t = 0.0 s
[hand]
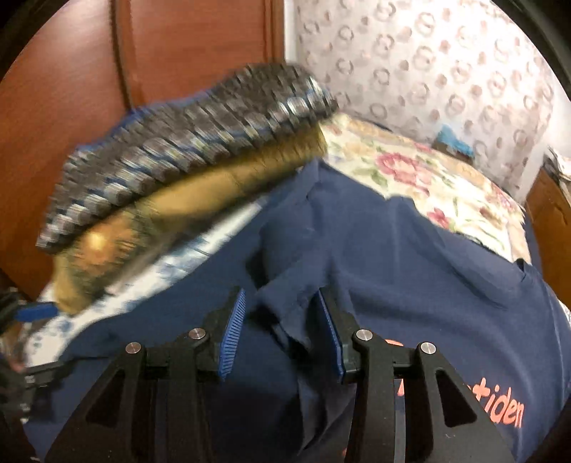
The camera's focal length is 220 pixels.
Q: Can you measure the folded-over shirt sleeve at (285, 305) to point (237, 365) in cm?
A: 4.2
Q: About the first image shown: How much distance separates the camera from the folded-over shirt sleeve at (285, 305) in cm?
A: 11.0
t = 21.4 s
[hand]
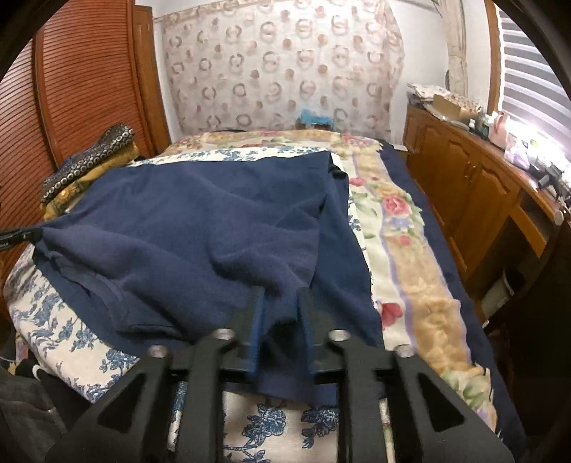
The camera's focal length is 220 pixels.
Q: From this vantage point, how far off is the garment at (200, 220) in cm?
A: 24.0
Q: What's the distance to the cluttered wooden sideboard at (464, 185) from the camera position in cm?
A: 92.0
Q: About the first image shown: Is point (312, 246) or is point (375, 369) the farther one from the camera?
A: point (312, 246)
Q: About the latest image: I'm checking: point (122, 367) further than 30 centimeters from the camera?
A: No.
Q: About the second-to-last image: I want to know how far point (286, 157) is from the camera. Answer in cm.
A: 18.9
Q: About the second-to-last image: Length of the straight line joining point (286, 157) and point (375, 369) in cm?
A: 17.7
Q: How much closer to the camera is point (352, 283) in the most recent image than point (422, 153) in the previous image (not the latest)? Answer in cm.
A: 71.6
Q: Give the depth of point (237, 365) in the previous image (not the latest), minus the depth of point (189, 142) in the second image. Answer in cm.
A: -121.9
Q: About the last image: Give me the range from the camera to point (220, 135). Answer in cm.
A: 138.2
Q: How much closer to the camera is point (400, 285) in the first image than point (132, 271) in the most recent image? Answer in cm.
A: 2.8
